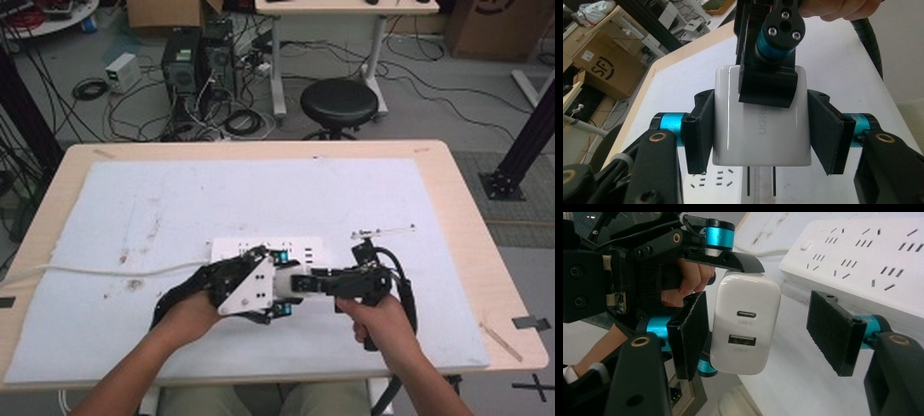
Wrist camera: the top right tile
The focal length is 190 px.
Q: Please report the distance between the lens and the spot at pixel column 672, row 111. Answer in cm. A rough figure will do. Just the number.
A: 40
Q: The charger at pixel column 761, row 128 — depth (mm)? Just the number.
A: 91
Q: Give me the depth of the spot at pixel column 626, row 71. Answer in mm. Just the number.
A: 2327
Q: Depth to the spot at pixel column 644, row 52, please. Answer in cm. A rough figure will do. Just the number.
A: 276
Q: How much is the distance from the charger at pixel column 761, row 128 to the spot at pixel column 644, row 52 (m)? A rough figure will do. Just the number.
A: 3.15
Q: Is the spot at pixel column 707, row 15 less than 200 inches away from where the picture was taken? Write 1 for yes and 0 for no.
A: 1
